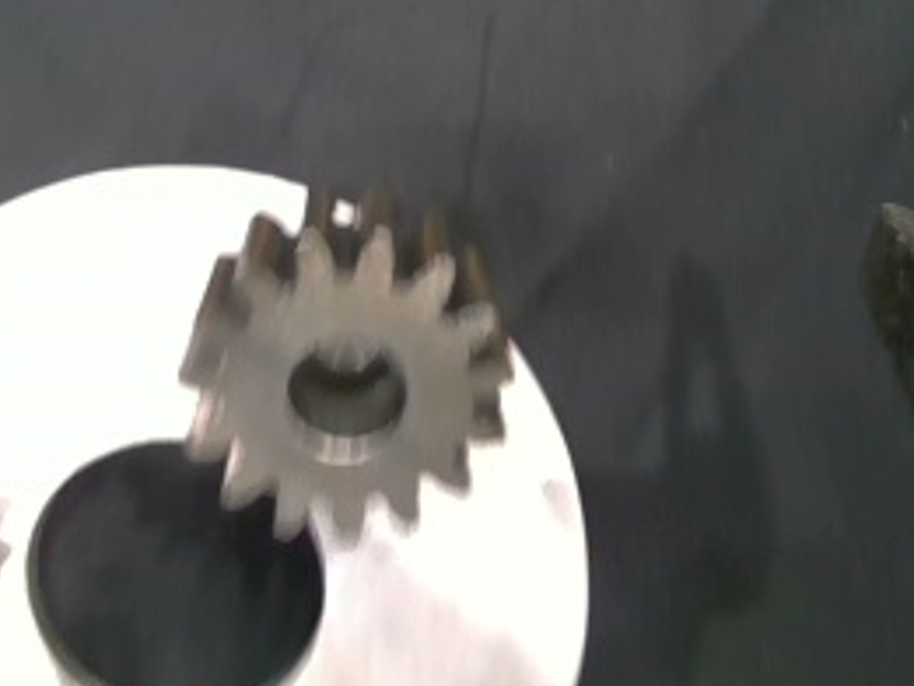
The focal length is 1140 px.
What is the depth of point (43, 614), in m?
0.20
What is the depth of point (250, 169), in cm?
19.4
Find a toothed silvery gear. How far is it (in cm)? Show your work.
Position in the image: (351, 351)
Opposite edges: (187, 367), (509, 367)
Span in pixels = 509 - 187 = 322 px
Real span ≈ 4.1 cm
Depth = focal length * real span / span in pixels = 1140 * 4.1 / 322 = 14.5 cm
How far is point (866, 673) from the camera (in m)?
0.19
